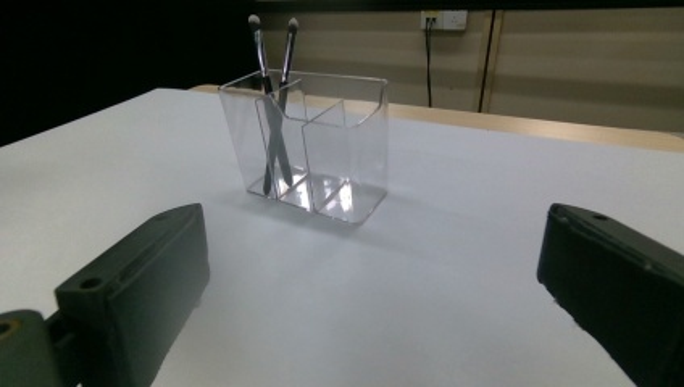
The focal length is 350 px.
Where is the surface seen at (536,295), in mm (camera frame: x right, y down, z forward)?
(119, 63, 213)

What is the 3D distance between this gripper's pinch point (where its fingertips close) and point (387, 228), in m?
0.168

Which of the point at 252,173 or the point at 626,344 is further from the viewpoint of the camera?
the point at 252,173

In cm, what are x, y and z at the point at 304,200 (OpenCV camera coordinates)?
(-3.2, 0.7, 29.7)

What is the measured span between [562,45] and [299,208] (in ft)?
4.346

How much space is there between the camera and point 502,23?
1259mm

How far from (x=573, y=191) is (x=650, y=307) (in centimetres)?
27.6

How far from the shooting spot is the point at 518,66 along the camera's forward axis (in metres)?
1.312

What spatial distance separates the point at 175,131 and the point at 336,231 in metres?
0.317

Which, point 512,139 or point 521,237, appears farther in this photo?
point 512,139

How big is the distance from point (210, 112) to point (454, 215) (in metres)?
0.402

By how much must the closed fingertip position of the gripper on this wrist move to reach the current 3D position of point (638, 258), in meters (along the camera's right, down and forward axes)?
(0.047, 0.006, -0.047)

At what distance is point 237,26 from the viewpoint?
135.5cm

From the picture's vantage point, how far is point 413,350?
0.624ft

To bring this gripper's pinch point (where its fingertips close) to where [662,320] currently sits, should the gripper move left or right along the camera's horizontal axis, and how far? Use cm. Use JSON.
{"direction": "right", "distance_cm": 4.8}

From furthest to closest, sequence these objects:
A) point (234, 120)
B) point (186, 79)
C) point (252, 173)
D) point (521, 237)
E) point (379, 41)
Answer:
point (379, 41), point (186, 79), point (252, 173), point (234, 120), point (521, 237)

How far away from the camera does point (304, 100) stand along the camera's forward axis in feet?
1.018

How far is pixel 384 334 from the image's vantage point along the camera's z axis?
200 mm

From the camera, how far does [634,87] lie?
1.182 meters

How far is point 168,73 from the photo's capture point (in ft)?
3.723

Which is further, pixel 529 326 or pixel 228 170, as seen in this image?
pixel 228 170

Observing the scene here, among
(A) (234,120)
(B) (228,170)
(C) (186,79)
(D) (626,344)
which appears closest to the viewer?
(D) (626,344)

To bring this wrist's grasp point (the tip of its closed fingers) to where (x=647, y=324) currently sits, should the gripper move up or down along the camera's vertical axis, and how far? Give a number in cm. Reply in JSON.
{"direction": "down", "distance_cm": 1.8}

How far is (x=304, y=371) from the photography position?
185 mm

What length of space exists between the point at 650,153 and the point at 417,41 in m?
1.210

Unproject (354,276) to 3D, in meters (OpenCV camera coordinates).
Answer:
(0.009, 0.057, 0.238)

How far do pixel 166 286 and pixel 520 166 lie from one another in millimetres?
338
